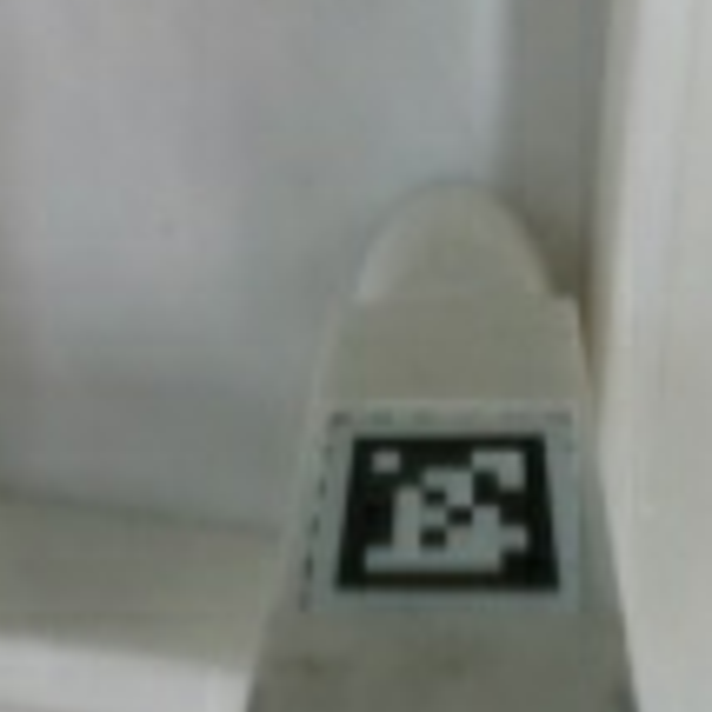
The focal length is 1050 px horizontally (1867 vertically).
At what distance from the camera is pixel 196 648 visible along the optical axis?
0.16m

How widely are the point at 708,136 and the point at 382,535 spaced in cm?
6.4

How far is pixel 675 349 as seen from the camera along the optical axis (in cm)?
13.3

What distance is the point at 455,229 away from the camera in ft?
0.49

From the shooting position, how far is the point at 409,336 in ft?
0.34

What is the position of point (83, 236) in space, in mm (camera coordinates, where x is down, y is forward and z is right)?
(-11, 169, -43)

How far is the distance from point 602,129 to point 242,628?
0.07 meters

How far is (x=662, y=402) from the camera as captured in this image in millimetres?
135

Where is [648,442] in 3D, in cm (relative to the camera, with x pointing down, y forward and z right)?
(0.6, 13.6, 3.8)

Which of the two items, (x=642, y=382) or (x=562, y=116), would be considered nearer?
(x=642, y=382)

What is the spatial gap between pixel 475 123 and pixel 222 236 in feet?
0.13

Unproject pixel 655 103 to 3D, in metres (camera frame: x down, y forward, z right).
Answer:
(-0.017, 0.128, 0.036)

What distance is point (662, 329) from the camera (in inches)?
5.24

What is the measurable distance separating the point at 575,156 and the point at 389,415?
0.236 ft

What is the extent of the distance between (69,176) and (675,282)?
0.09m

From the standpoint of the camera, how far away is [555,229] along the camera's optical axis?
160mm

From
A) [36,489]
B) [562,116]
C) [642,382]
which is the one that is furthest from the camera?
[36,489]

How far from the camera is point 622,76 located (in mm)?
136

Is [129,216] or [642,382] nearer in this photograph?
[642,382]

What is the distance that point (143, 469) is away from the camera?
0.18m

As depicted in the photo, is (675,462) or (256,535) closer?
(675,462)

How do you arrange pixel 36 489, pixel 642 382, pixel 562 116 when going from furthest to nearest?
pixel 36 489 → pixel 562 116 → pixel 642 382

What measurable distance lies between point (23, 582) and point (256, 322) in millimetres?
43
